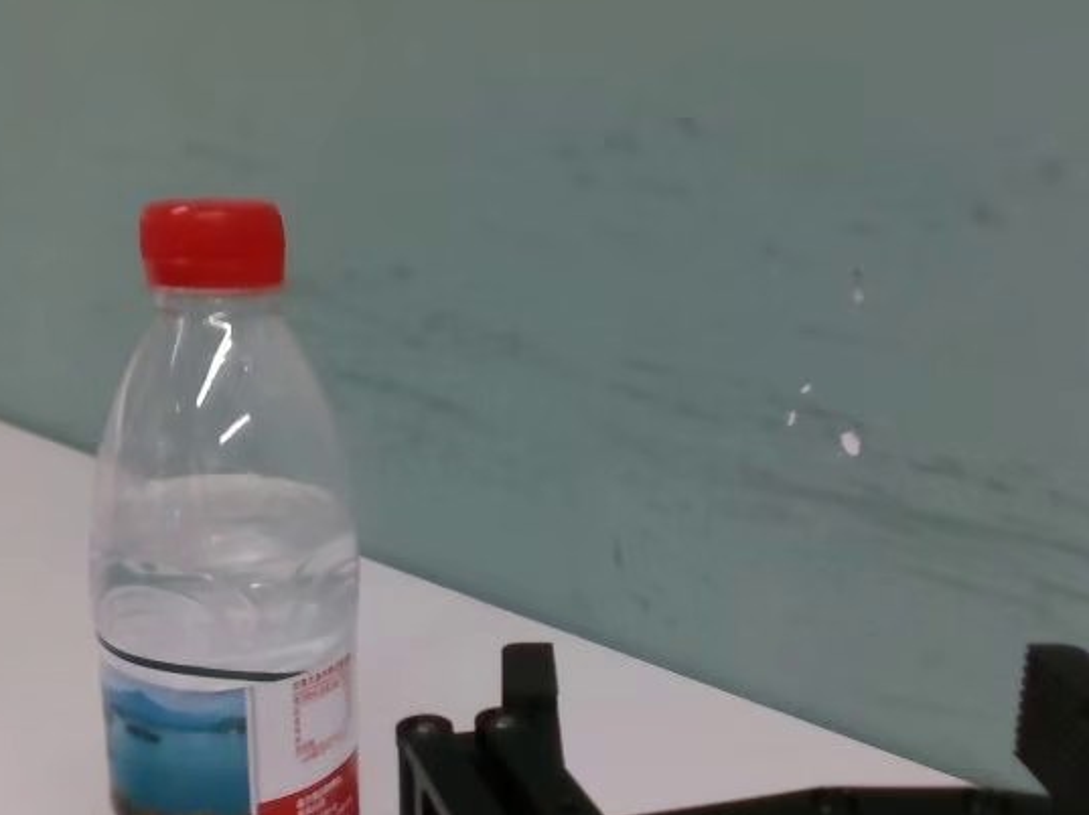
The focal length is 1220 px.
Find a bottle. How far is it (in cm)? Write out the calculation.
Location: (224, 544)
Endpoints: (92, 582), (356, 579)
Size in the image = sqrt((356 - 92)**2 + (582 - 579)**2) = 264 px
True size ~ 6.1 cm
Distance from the camera = focal length * true size / size in the image = 1220 * 6.1 / 264 = 28.2 cm
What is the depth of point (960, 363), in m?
0.458
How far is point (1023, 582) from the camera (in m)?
0.461
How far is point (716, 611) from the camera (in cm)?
55.2
